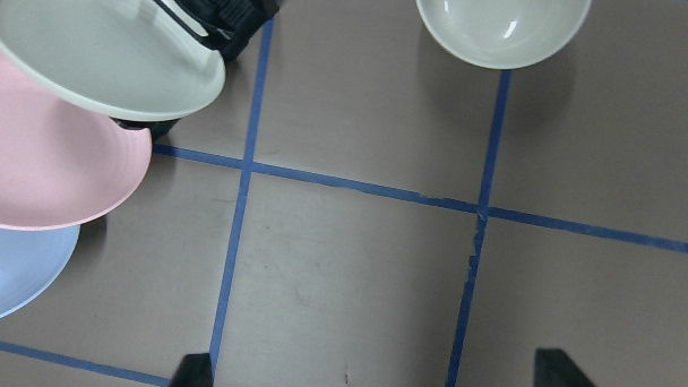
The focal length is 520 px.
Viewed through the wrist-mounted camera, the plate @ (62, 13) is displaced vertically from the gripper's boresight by 6.4 inches up.
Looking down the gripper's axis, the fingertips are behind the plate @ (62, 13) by 12.1 inches.
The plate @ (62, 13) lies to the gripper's left.
